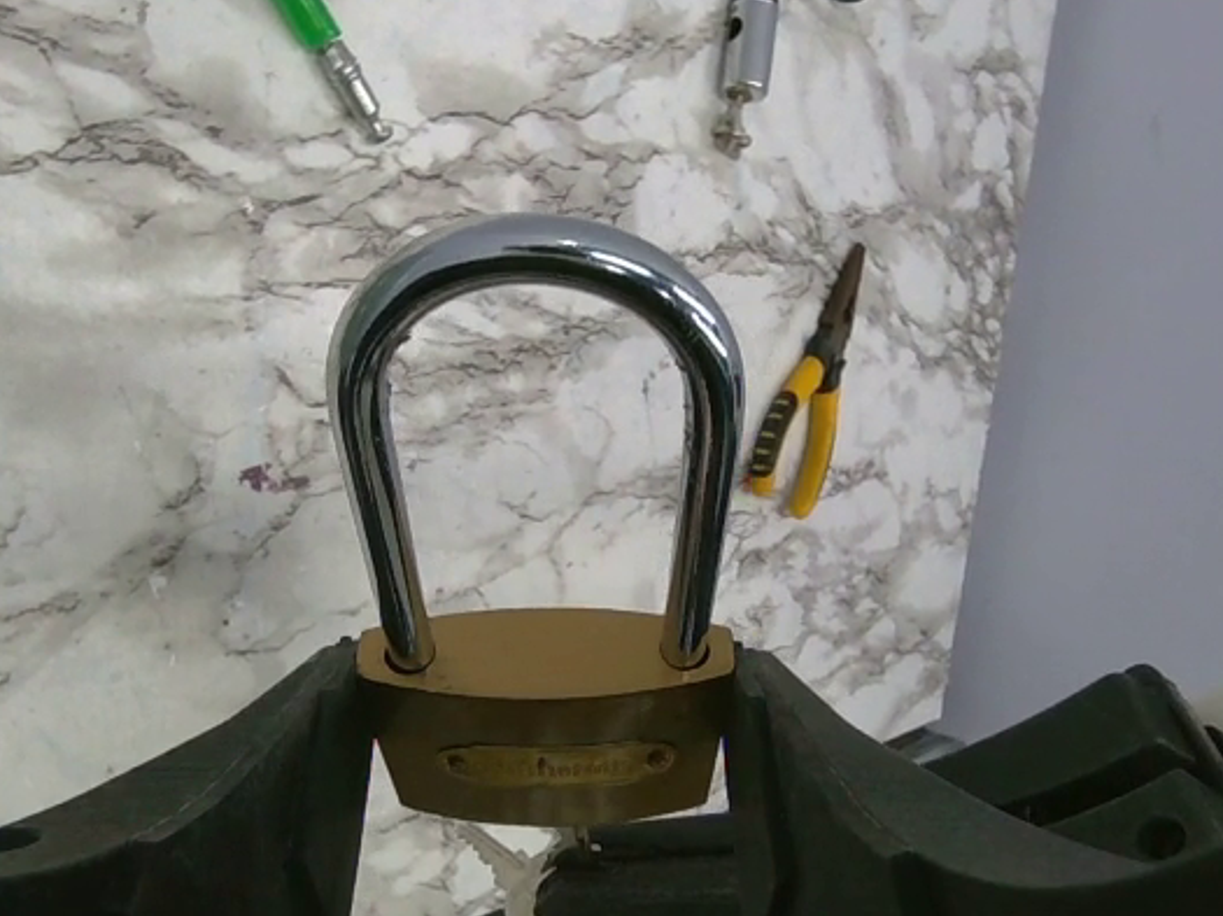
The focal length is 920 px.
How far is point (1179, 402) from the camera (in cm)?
63.8
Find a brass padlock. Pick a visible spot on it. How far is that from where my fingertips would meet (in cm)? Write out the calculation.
Where the fingertips would meet: at (551, 670), depth ≈ 14.9 cm
Brass padlock: at (515, 716), depth ≈ 13.6 cm
Forward = object depth - fingertip depth = 13.6 - 14.9 = -1.3 cm
Right of the fingertips ≈ -0.5 cm
Down from the fingertips ≈ 0.5 cm
Distance = sqrt(forward^2 + right^2 + down^2) = sqrt((-1.3)^2 + (-0.5)^2 + 0.5^2) = 1.5 cm
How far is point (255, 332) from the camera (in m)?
0.300
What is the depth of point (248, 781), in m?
0.090
